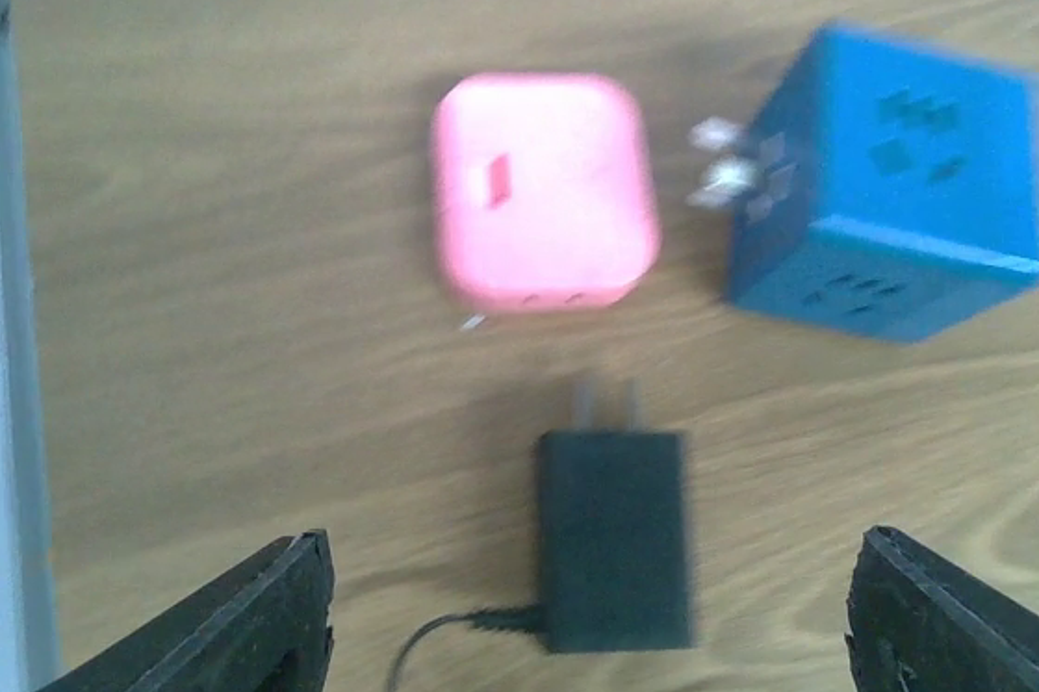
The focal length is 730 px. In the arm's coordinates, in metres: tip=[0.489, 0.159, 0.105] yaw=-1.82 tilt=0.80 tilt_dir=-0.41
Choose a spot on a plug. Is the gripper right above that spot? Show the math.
Plug: pixel (613, 537)
Spot straight below the gripper: (536, 578)
Offset right in the picture ≈ 0.016 m
Offset up in the picture ≈ 0.008 m
Picture right, in the arm's axes = (cos(yaw), sin(yaw)) = (cos(-1.82), sin(-1.82)) = (-0.247, -0.969)
Picture up, in the arm's axes = (-sin(yaw), cos(yaw)) = (0.969, -0.247)
Move = offset right × picture right + offset up × picture up = 0.016 × (-0.247, -0.969) + 0.008 × (0.969, -0.247) = (0.004, -0.017) m
Target = tip + move = (0.489, 0.159) + (0.004, -0.017) = (0.493, 0.142) m
Distance to move = √(0.004² + (-0.017)²) = 0.017 m
Lined up (within 0.02 m)? 0.017 < 0.02, so yes
